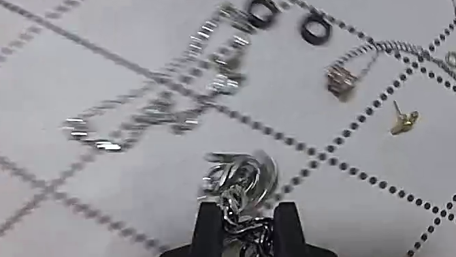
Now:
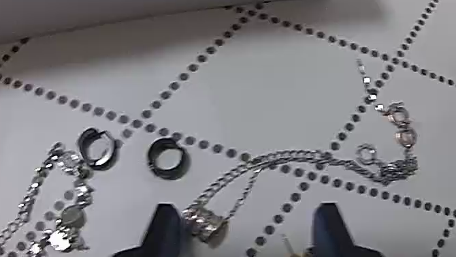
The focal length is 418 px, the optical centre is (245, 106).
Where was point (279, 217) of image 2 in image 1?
[391, 89]
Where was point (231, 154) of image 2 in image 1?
[361, 35]
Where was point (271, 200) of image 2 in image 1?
[386, 75]
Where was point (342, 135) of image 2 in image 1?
[437, 41]
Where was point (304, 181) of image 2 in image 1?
[409, 67]
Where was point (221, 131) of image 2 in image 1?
[354, 19]
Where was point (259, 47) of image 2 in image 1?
out of view
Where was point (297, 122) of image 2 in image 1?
[407, 24]
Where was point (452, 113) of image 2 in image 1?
out of view
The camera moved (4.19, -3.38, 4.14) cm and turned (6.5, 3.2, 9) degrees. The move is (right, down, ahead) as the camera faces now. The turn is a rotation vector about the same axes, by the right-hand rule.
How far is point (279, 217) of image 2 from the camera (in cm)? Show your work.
Match in image 1: (391, 89)
Lens distortion: too large to triangulate
Depth ≈ 13.7 cm
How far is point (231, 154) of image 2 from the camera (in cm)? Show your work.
Match in image 1: (361, 35)
Lens distortion: too large to triangulate
Depth ≈ 14.2 cm
